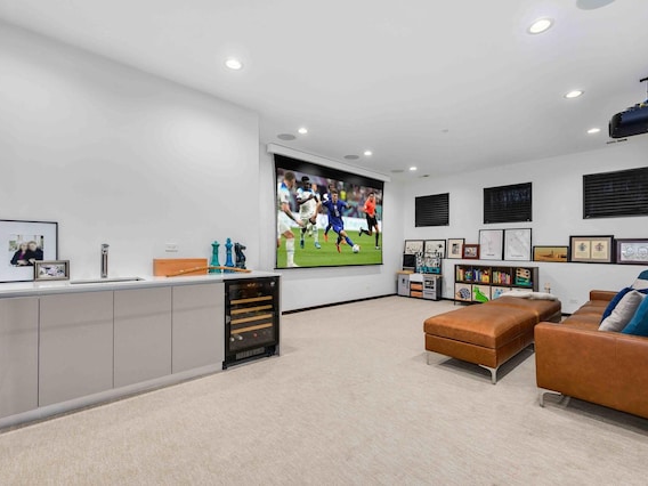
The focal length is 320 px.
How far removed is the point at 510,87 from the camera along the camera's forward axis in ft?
10.9

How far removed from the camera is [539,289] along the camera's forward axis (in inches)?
230

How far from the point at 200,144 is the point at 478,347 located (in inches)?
143

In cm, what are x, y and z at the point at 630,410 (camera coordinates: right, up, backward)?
(202, -110, -199)

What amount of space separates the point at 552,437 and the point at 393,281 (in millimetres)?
5932

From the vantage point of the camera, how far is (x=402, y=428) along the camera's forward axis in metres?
2.15

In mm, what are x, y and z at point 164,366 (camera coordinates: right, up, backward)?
(-1412, -1106, -2903)

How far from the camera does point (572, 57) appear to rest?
2.79 m

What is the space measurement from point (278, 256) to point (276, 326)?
6.98 feet

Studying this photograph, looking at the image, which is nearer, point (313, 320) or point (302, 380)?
point (302, 380)

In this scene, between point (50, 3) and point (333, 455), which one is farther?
point (50, 3)

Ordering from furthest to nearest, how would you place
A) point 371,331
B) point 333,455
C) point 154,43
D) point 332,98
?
1. point 371,331
2. point 332,98
3. point 154,43
4. point 333,455

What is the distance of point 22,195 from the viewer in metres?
2.71

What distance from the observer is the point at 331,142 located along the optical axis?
5285 millimetres

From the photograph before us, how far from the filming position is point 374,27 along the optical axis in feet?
8.36

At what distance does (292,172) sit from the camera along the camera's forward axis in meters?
5.74

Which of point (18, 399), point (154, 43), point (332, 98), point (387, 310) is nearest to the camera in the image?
point (18, 399)

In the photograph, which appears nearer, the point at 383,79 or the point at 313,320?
the point at 383,79

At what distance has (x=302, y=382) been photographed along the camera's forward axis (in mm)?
2919

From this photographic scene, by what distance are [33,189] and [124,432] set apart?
2.10m

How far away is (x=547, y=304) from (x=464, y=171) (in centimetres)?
387

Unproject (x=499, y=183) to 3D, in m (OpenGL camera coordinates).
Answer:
(3.72, 1.27, -6.53)

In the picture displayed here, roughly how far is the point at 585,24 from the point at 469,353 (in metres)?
2.90
